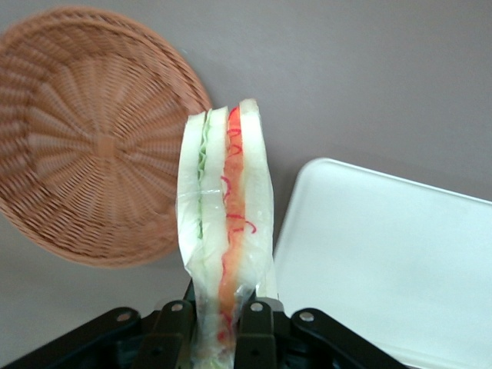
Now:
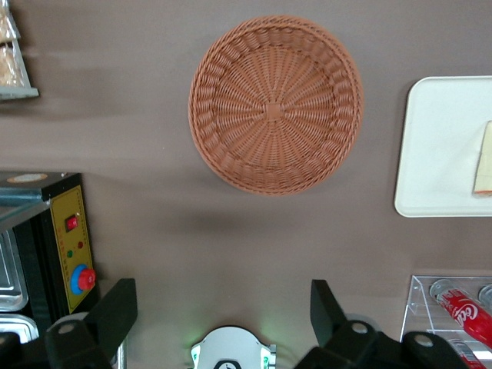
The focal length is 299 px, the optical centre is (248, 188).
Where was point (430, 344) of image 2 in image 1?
on the gripper
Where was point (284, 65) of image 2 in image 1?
[131, 88]
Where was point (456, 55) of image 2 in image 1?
[370, 140]
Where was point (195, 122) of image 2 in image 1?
out of view
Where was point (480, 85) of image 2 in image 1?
[393, 187]
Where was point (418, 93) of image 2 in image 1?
[313, 175]
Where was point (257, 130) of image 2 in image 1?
[84, 166]
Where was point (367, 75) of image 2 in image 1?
hidden
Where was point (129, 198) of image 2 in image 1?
out of view
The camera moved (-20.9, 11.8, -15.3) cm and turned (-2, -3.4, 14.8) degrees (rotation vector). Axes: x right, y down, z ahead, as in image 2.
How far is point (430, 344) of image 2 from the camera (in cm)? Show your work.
Match in image 1: it moves with the camera, so can't triangulate
Depth ≈ 9.3 cm
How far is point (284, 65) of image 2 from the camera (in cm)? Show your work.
Match in image 1: (131, 88)
Lens distortion: small
With the camera's turn undone = (131, 88) rotated by (2, 3.4, -14.8) degrees = (127, 110)
Parallax in x = 127 - 284 = -157 px
Pixels from centre = 127 - 248 = -121 px
Depth = (focal length × move right - pixels from centre × move ahead) / parallax = (299 × (-20.9) - (-121) × (-15.3)) / (-157) = (-6249.1 - 1851.3) / (-157) = -8100.4 / (-157) = 51.6 cm
